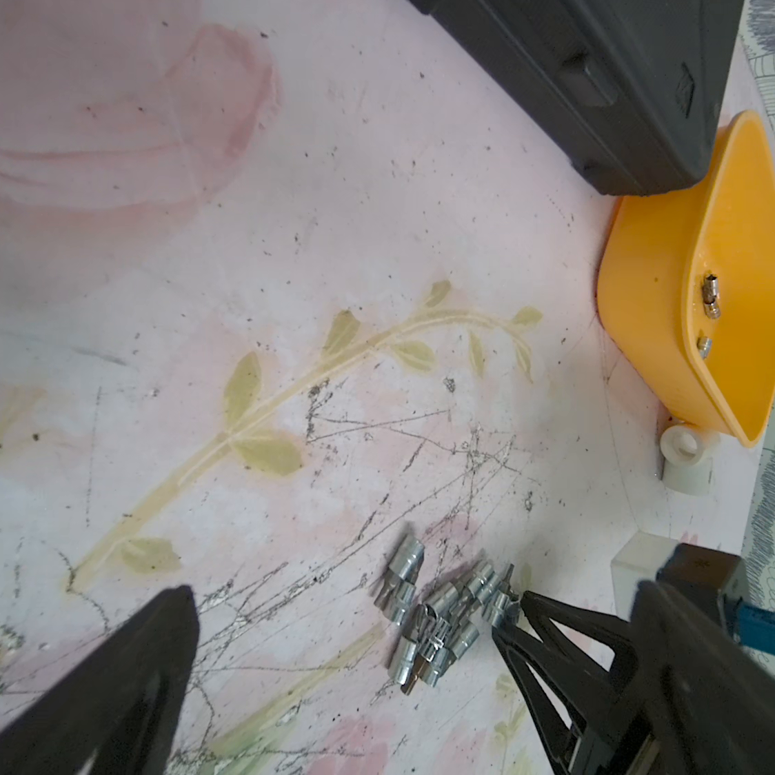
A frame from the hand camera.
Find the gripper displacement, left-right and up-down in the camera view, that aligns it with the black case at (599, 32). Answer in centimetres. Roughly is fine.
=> 7 right; 11 up
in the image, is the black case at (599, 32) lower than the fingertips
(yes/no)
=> No
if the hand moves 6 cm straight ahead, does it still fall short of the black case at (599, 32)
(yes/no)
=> Yes
